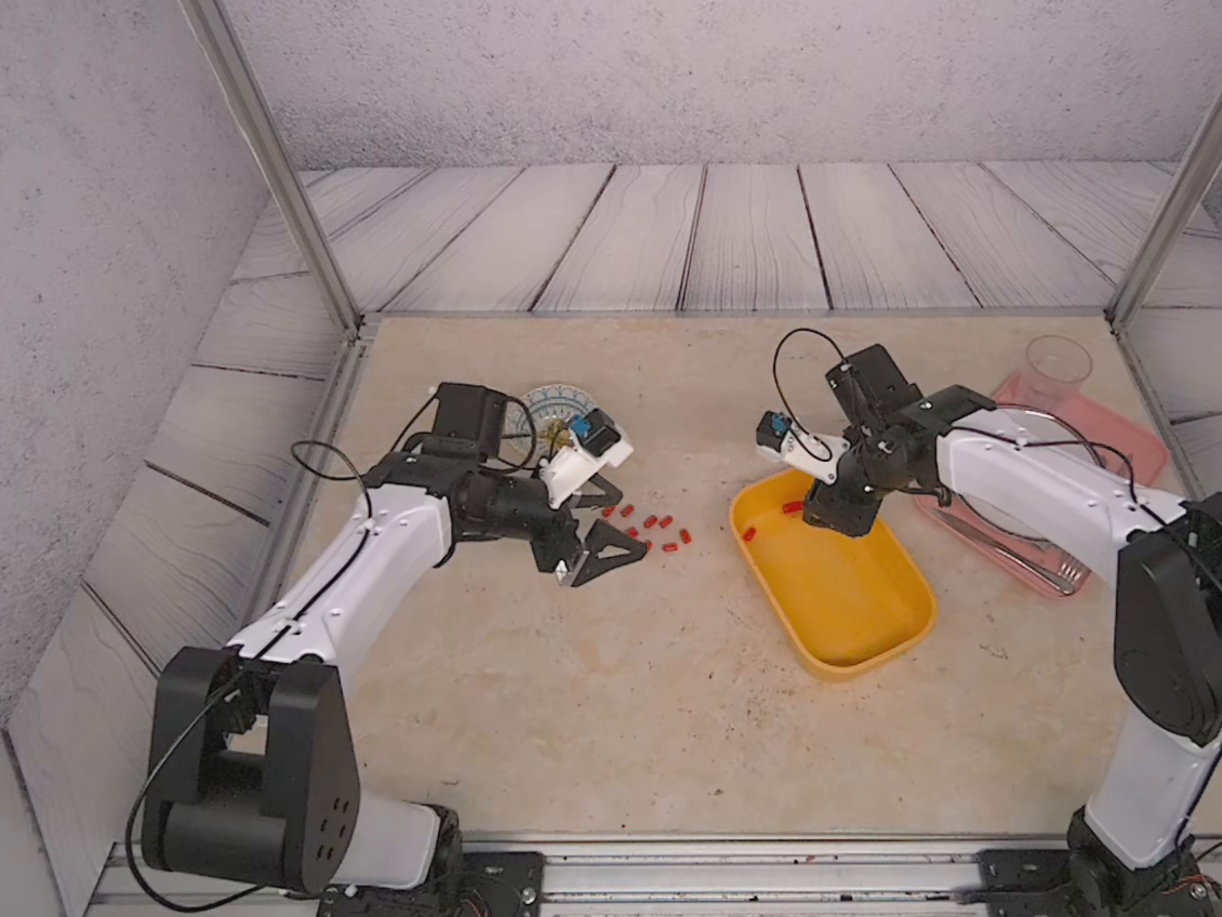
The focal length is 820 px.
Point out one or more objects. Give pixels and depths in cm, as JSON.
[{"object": "clear plastic cup", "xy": [1059, 368], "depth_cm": 110.3}]
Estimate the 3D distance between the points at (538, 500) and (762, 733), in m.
0.352
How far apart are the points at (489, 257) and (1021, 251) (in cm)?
78.0
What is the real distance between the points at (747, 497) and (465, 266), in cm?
56.2
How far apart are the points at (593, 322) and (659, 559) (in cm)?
40.8
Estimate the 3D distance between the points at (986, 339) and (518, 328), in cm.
69.9
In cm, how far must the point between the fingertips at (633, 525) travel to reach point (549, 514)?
10.6
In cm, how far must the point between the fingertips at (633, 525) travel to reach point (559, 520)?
10.7
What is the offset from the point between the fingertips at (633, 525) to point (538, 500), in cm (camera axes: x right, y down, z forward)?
-8.1, -3.7, -7.8
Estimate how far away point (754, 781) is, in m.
0.818
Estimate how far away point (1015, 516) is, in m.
0.606
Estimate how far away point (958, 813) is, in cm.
80.2
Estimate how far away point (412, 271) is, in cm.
121.2
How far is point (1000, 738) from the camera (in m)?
0.841
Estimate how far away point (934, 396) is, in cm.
70.3
